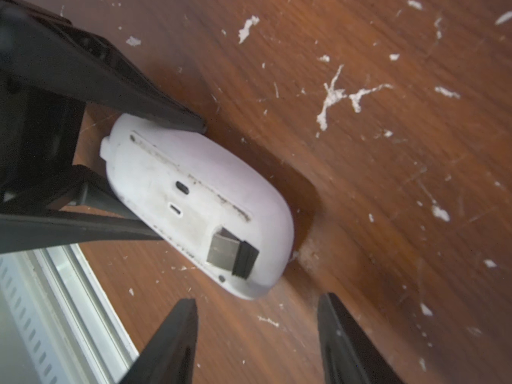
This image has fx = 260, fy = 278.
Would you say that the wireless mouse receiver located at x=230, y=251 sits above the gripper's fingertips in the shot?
Yes.
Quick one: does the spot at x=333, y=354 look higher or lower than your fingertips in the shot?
Lower.
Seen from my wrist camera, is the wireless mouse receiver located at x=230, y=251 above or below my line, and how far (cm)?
Up: 1.0 cm.
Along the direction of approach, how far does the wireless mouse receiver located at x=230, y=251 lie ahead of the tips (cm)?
1.8 cm.
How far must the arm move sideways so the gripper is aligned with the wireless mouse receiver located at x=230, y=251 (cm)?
Left: 0.8 cm.
